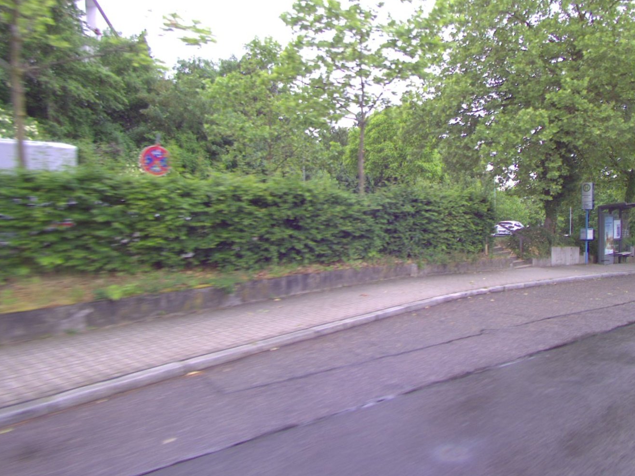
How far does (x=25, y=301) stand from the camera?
6201 millimetres

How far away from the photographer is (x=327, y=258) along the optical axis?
1077cm

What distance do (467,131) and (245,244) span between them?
13.4 metres

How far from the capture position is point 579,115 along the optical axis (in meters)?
15.8

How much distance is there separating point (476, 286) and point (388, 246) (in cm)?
257

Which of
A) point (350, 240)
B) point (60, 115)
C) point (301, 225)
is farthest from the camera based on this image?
point (60, 115)

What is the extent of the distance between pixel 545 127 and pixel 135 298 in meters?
13.6

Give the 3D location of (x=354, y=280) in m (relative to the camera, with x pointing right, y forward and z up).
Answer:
(0.86, 10.96, -0.94)

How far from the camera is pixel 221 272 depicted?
8642mm

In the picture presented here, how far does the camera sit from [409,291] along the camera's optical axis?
397 inches

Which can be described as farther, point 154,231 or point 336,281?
point 336,281

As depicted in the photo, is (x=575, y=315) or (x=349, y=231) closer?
(x=575, y=315)

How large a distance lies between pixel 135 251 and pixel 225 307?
5.52 ft

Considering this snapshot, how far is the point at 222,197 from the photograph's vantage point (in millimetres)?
8529

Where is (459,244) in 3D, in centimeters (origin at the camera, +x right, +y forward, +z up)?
(453, 1483, -19)

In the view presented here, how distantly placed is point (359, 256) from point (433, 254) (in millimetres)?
2969

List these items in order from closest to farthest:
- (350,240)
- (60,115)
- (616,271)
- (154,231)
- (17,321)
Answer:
(17,321), (154,231), (350,240), (616,271), (60,115)

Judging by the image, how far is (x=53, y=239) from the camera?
7077mm

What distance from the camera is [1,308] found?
233 inches

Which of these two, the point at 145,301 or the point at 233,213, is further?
the point at 233,213

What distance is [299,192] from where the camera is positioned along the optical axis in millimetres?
10090

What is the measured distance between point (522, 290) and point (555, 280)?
286 cm

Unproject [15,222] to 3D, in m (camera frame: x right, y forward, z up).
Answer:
(-4.05, 6.77, 0.20)
